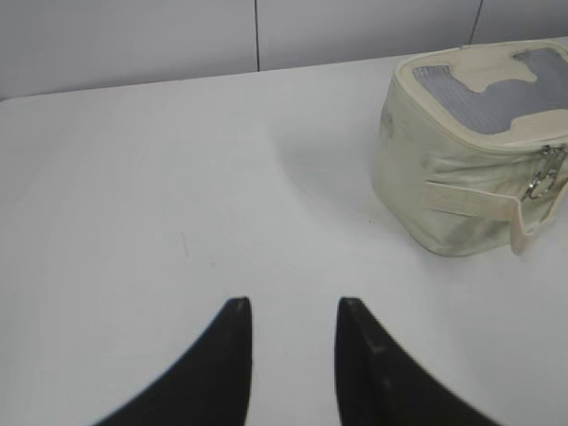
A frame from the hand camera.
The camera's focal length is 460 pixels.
1. Length of the straight line joining the pulls located at (546,175) and pixel (477,423), in centimetres?
36.9
2. closer one? pixel (147,196) / the pulls located at (546,175)
pulls located at (546,175)
3. Hey, which is nearer the camera, pixel (170,57) or pixel (150,399)?
pixel (150,399)
4. Pixel (162,133) is how far from the camera, in centimetres?
59.6
5. Find the depth of pixel (210,102). Report lengths in centimetres.
64.6
